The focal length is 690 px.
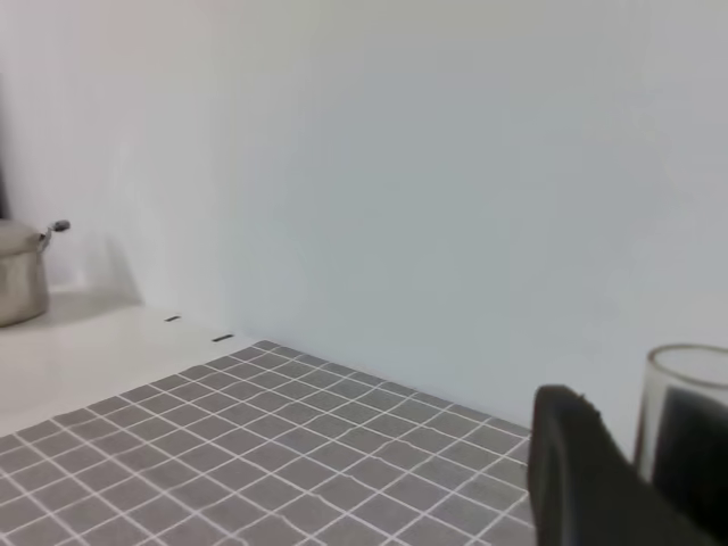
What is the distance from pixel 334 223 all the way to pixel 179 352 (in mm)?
306

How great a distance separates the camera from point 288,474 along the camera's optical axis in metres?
0.608

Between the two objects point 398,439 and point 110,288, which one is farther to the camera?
point 110,288

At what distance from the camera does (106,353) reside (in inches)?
37.92

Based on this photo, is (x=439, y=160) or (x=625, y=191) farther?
(x=439, y=160)

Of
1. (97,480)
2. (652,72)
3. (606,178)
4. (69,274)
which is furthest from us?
(69,274)

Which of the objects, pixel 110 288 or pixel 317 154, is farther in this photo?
pixel 110 288

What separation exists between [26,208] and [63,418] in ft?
2.947

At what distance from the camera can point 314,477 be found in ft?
1.973

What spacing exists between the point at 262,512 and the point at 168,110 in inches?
25.90

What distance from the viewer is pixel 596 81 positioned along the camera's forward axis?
1.829ft

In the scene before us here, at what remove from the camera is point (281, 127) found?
0.836 metres

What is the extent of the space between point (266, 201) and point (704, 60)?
0.534m

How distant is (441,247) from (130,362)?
1.510 ft

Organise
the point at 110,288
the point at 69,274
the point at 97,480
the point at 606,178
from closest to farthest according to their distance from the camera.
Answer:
1. the point at 606,178
2. the point at 97,480
3. the point at 110,288
4. the point at 69,274

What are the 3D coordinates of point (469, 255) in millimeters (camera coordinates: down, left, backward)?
(-37, -116, -682)

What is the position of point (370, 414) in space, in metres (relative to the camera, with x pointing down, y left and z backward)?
(0.127, -0.019, -0.716)

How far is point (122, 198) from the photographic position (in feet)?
3.838

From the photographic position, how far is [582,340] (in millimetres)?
616

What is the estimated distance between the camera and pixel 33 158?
1.405m

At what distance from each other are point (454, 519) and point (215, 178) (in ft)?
1.981

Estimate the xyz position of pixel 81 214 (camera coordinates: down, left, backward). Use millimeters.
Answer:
(-146, 504, -1299)

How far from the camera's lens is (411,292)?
2.452 ft
